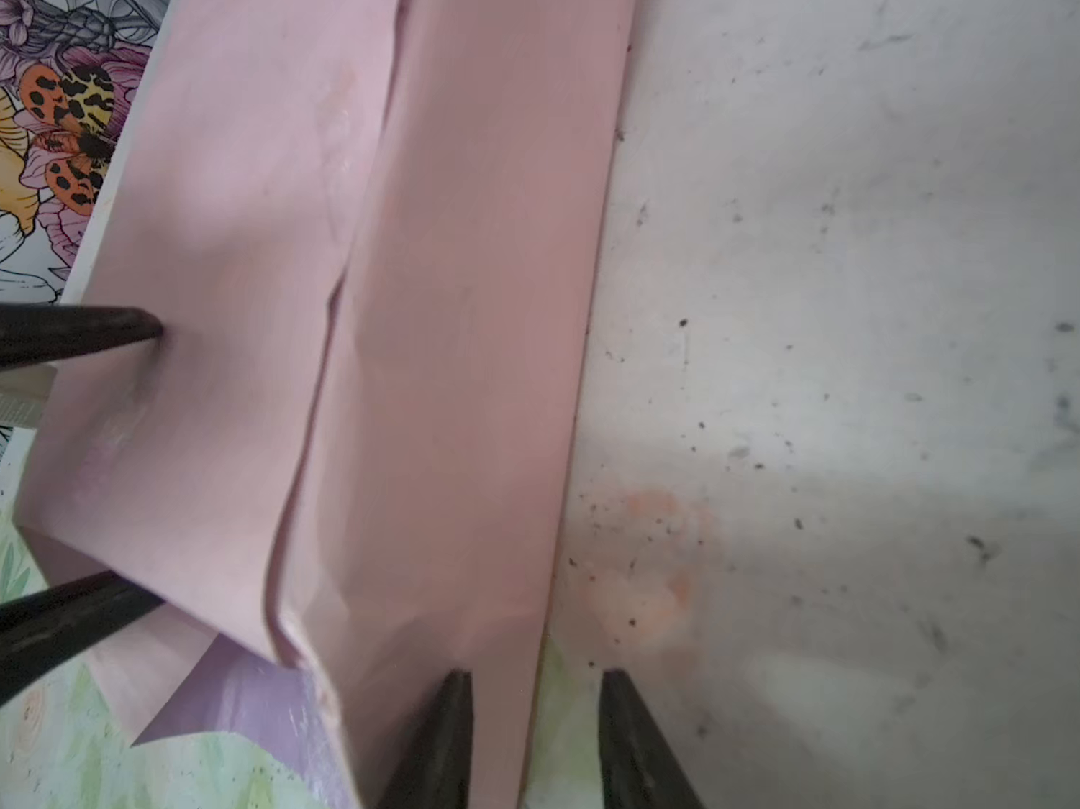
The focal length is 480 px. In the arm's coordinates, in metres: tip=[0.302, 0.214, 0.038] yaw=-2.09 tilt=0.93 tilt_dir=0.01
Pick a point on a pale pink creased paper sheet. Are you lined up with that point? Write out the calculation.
Pale pink creased paper sheet: pixel (391, 476)
Spot straight below the gripper: (596, 675)
Error right in the picture ≈ -0.004 m
Error up in the picture ≈ 0.036 m
Picture right, in the arm's axes = (cos(yaw), sin(yaw)) = (cos(-2.09), sin(-2.09)) = (-0.496, -0.868)
Picture up, in the arm's axes = (-sin(yaw), cos(yaw)) = (0.868, -0.496)
Move = error right * picture right + error up * picture up = -0.004 * (-0.496, -0.868) + 0.036 * (0.868, -0.496) = (0.033, -0.014) m
Goal = tip + move = (0.302, 0.214) + (0.033, -0.014) = (0.335, 0.200) m
Distance to move = sqrt(0.033^2 + (-0.014)^2) = 0.036 m
Lined up (within 0.02 m)? 0.036 >= 0.02, so no
